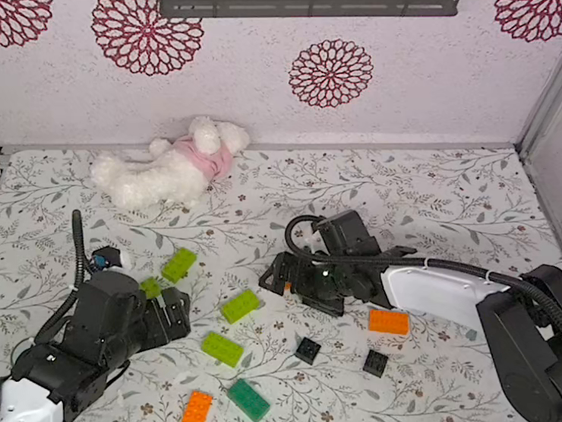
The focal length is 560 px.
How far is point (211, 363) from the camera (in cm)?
92.5
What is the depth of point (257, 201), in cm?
115.4
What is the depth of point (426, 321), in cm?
97.7
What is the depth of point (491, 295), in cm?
55.1
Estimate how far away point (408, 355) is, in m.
0.937
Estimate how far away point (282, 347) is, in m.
0.945
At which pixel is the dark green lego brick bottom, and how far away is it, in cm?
(240, 392), 87.9 cm
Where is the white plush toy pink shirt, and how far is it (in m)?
(179, 172), 1.071 m
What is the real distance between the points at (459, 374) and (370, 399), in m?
0.157
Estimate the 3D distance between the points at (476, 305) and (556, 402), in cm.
10.2
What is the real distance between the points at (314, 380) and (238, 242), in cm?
29.7
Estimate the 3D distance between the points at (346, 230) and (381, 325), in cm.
26.3
